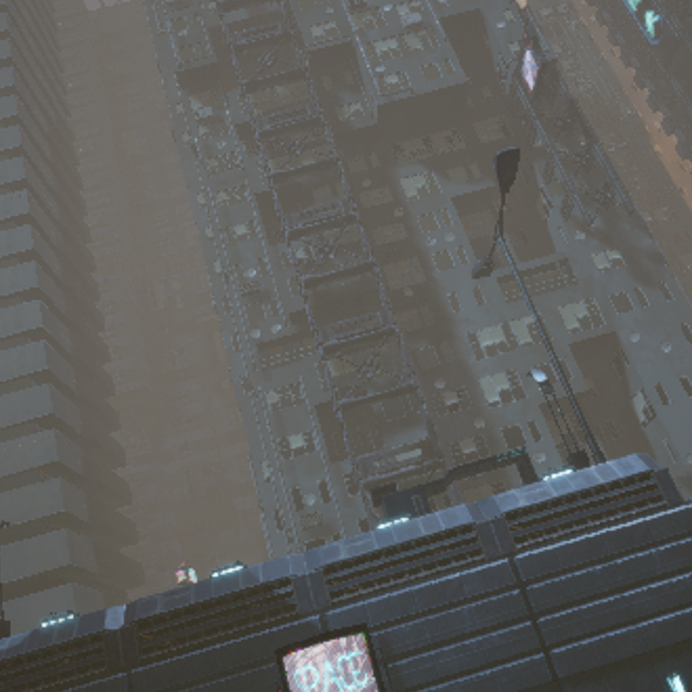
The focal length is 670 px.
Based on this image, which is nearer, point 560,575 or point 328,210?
point 560,575

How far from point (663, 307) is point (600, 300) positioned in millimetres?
3575

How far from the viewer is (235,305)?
41.5 meters

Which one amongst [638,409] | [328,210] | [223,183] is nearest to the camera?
[638,409]

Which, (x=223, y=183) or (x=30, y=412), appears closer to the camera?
(x=30, y=412)

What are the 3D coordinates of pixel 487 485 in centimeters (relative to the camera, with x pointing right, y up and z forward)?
(758, -761, 3535)

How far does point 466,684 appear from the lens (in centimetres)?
1830

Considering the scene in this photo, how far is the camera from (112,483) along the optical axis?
45.1 meters

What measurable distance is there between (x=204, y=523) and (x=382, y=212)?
128 feet

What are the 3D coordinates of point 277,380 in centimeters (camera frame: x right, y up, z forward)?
(-396, -219, 3894)

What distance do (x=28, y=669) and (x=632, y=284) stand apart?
36.4 metres

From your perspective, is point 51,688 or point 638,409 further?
point 638,409

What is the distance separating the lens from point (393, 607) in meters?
19.4

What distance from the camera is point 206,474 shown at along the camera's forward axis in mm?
69075

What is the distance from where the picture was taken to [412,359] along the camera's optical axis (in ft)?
122

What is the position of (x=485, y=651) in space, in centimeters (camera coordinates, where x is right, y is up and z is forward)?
(404, -891, 1868)

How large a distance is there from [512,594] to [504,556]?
127 centimetres

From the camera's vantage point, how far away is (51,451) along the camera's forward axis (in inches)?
1483

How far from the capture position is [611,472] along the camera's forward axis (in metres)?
21.5

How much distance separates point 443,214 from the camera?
1723 inches

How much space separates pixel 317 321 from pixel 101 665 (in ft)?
79.8

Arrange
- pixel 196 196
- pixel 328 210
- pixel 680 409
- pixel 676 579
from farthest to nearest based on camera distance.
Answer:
pixel 196 196 → pixel 328 210 → pixel 680 409 → pixel 676 579

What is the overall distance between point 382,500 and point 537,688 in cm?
803
